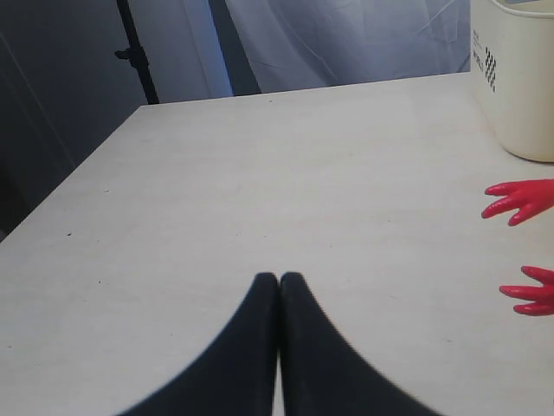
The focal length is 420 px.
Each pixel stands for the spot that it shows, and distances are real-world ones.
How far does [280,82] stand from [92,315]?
723mm

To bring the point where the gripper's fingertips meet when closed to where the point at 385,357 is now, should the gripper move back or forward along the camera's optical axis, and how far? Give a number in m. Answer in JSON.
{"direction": "forward", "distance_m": 0.163}

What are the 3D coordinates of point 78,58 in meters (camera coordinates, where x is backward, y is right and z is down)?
(-1.055, -0.485, -0.318)

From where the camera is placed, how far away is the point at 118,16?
927 millimetres

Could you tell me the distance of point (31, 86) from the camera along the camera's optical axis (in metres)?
1.167

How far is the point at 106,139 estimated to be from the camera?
0.663 meters

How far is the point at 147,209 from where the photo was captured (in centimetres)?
47.8

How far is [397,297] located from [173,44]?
0.981 metres

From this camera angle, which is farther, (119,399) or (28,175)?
(28,175)

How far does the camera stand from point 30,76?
3.730 feet

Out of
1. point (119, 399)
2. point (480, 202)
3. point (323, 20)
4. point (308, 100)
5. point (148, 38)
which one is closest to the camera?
point (119, 399)

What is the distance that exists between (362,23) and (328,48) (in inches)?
3.76

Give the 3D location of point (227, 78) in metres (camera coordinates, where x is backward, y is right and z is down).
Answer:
(-1.076, -0.123, -0.277)

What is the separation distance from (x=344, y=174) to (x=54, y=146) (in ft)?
3.427

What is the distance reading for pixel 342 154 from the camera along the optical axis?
50.0cm

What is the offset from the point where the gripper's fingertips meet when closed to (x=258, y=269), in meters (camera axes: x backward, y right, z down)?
(-0.250, -0.017, 0.038)

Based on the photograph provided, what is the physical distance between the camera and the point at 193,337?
1.061 ft

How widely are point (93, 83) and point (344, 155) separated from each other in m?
0.831

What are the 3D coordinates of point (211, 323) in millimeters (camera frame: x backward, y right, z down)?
(-330, -50, 104)

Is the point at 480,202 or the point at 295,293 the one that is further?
the point at 480,202

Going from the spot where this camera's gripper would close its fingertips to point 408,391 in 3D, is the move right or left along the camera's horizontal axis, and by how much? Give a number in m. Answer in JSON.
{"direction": "right", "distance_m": 0.079}

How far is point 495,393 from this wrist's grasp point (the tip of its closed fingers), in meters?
0.202

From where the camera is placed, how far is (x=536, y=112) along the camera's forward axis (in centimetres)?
38.4

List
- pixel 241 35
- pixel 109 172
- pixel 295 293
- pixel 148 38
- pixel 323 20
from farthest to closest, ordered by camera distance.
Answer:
pixel 148 38 > pixel 241 35 > pixel 323 20 > pixel 109 172 > pixel 295 293

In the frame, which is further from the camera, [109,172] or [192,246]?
[109,172]

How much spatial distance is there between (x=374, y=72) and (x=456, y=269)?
58.3 cm

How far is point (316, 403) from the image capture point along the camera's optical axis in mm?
61
